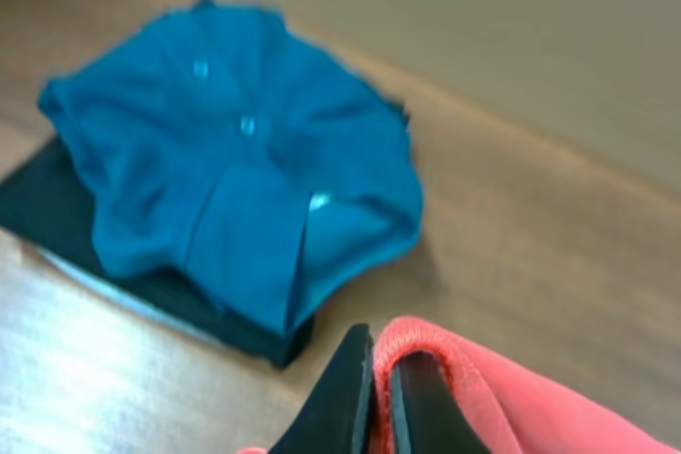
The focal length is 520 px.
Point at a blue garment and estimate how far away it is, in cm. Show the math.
Location: (237, 145)
Edge pixels: (151, 21), (320, 305)
Size in the image = sqrt((320 - 151)**2 + (305 - 21)**2) = 330 px
True size ~ 26.6 cm
Distance from the camera = focal length * true size / size in the image = 520 * 26.6 / 330 = 41.9 cm
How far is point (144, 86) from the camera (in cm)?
40.4
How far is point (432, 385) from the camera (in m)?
0.070
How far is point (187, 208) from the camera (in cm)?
35.5
